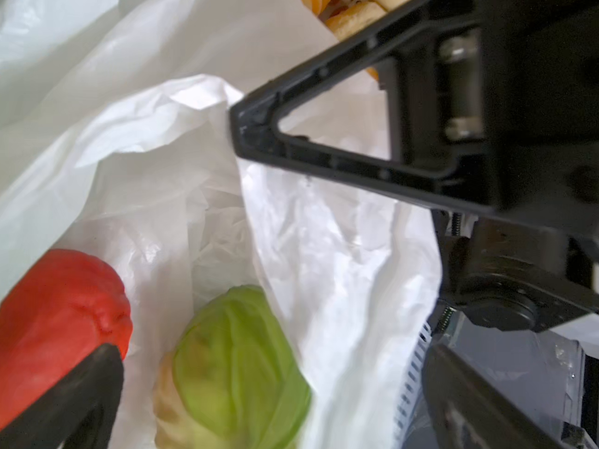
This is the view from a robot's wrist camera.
[request] Is the red tomato at (47, 330) sitting left or right of the fingertips? Format: JSON
[reply] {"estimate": "left"}
[request] Along the approach axis only, how far from the fingertips to the red tomato at (47, 330) in mm? Format: JSON
[reply] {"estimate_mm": 27}
